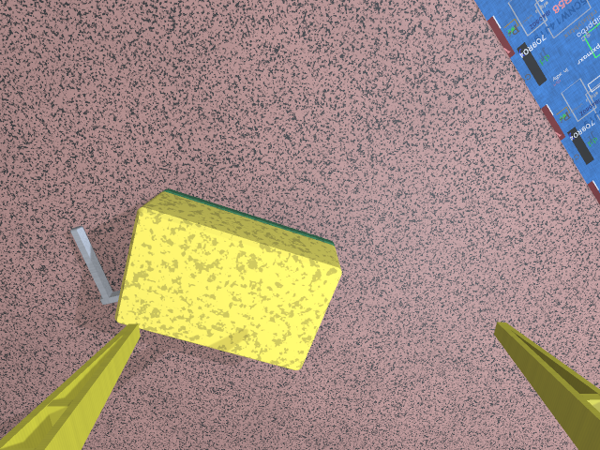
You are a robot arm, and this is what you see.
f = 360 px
What about the hex key, within 10 inches of the jaw tips?
[a] Yes [b] No

a

lateral offset of point column 98, row 6 from the gripper fingers?
[a] left: 4 inches [b] right: 4 inches

a

Give me the fingertip distance to the sponge.
[a] 2 inches [b] 1 inch [c] 6 inches [d] 3 inches

d

How far do the fingertips need to slide left or right to match up with point column 551, row 242?
[a] right: 6 inches [b] left: 6 inches

a

how far till the fingertips are even with point column 551, row 242
[a] 4 inches [b] 9 inches

a

How far forward of the tool tip is point column 318, row 435, along the tool axis?
[a] 4 inches [b] 2 inches

a

